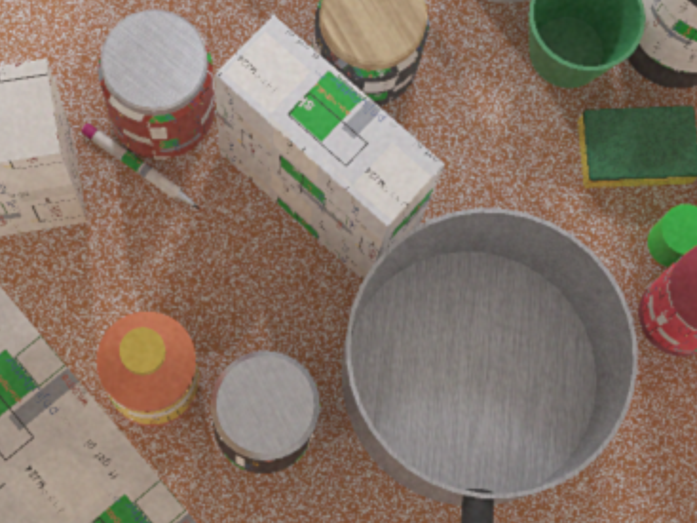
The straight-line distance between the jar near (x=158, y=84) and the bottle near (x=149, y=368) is twenty centimetres.
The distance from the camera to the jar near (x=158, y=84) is one hundred seventeen centimetres.
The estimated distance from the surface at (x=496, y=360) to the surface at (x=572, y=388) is six centimetres.
